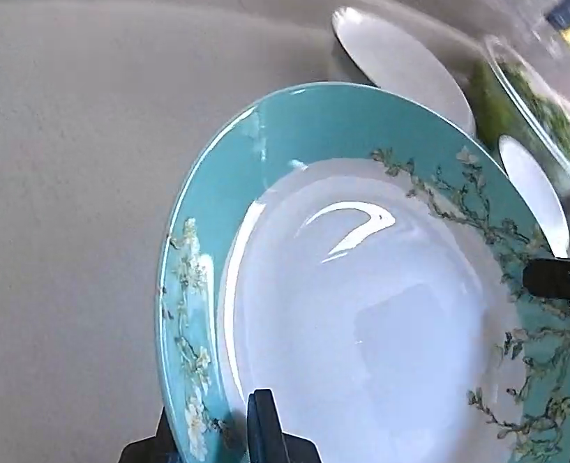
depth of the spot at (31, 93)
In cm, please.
It's roughly 23.5 centimetres from the lens.
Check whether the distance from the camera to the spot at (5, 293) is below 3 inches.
no
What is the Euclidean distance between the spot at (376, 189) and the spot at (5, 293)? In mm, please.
Looks like 178 millimetres.
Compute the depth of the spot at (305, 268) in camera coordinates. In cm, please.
15.1 centimetres or so.
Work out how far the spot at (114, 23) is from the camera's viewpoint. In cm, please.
It's 30.3 centimetres away.
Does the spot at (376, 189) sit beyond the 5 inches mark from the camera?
yes
